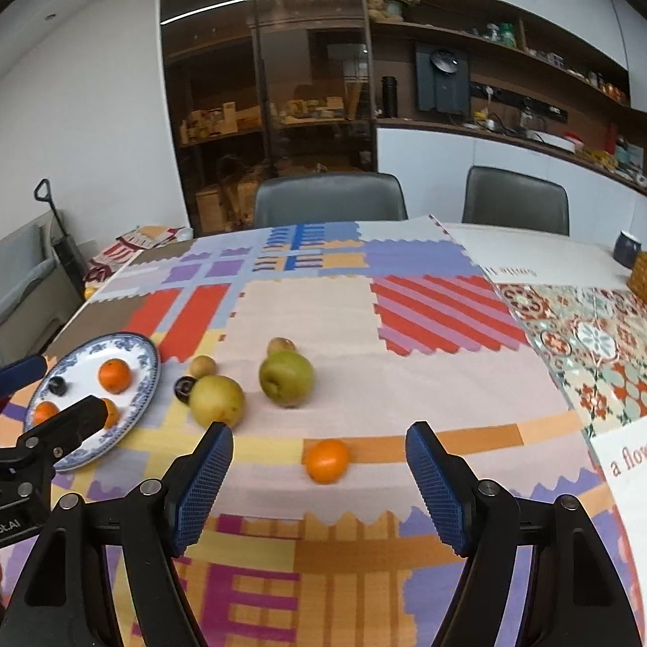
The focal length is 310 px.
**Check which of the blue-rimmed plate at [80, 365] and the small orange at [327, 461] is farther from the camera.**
The blue-rimmed plate.

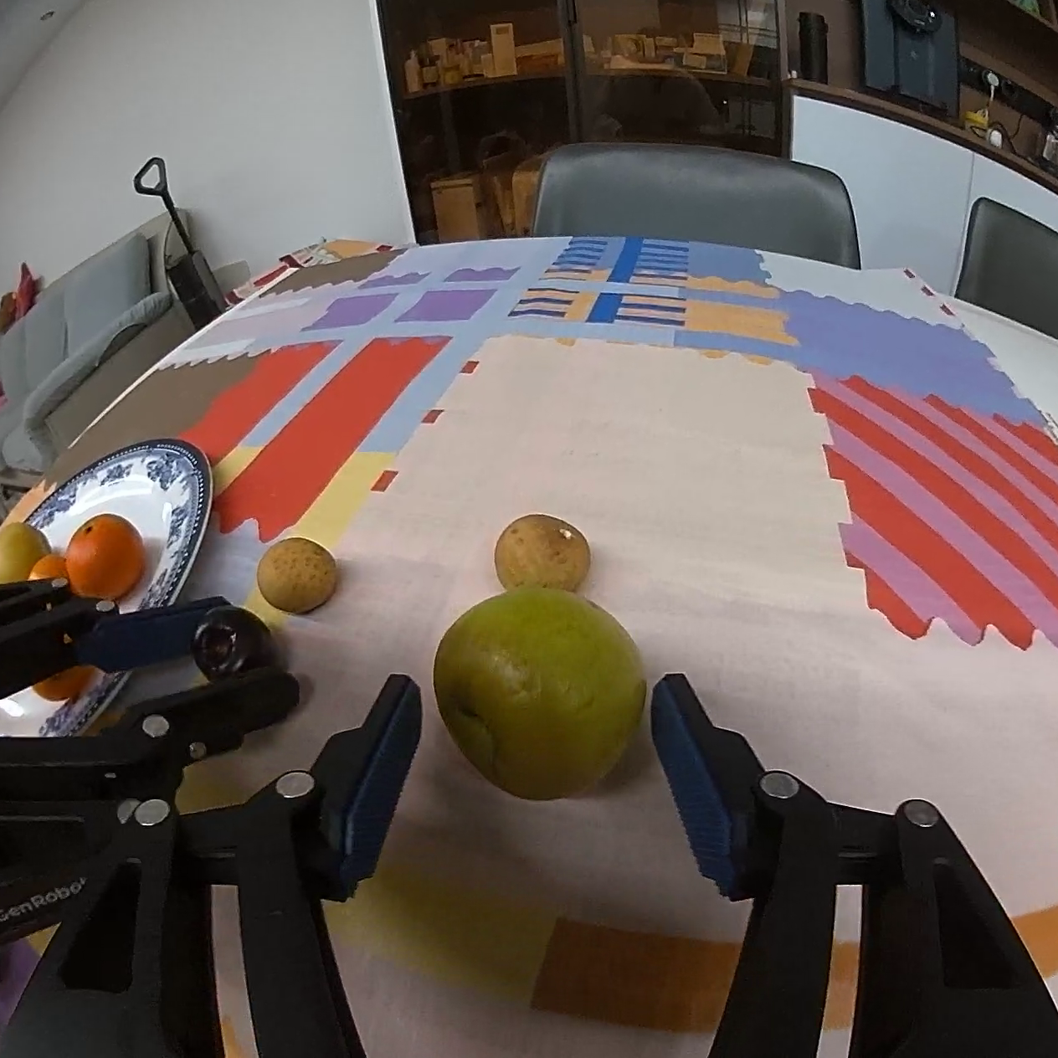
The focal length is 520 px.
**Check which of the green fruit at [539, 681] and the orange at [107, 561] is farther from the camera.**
The orange.

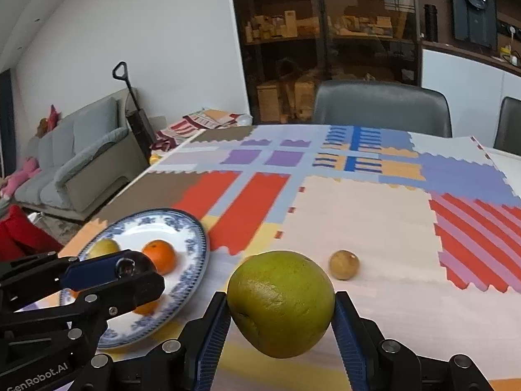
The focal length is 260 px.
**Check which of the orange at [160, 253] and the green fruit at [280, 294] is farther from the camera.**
The orange.

